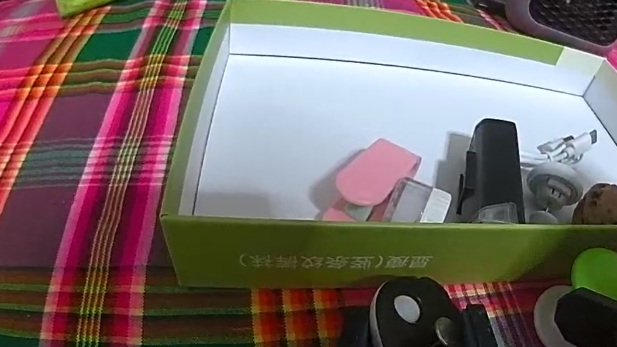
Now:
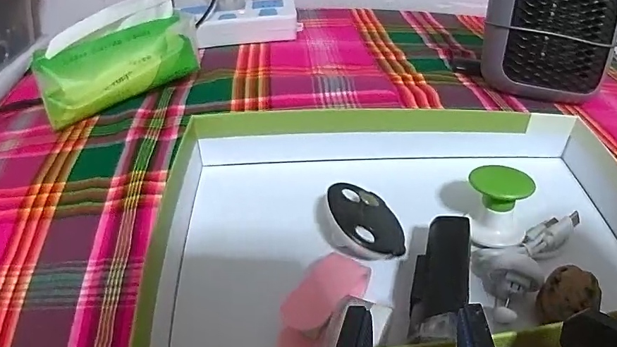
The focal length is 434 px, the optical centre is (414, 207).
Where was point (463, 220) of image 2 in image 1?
[510, 124]
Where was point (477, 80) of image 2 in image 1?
[499, 18]
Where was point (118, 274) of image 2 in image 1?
[131, 152]
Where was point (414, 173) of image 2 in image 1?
[447, 86]
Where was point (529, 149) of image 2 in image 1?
[555, 82]
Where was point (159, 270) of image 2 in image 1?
[191, 138]
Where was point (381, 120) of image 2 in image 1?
[422, 28]
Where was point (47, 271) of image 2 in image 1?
[46, 148]
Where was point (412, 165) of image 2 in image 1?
[446, 78]
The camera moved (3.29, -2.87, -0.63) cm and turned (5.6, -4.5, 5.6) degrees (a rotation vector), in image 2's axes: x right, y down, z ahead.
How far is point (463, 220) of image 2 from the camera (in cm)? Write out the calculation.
In image 1: (510, 124)
Lens distortion: small
Without the rotation = (510, 124) rotated by (-5.6, 4.5, -5.6) degrees = (538, 155)
Disparity in x = 538 - 463 = 75 px
Pixels from centre = 538 - 414 = 124 px
Depth = (focal length * move right - pixels from centre * move ahead) / disparity = (434 * 3.29 - 124 * (-0.63)) / 75 = (1427.86 - (-78.12)) / 75 = 1505.98 / 75 = 20.1 cm
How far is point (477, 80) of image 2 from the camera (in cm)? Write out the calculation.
In image 1: (499, 18)
Lens distortion: too large to triangulate
Depth ~ 38.4 cm
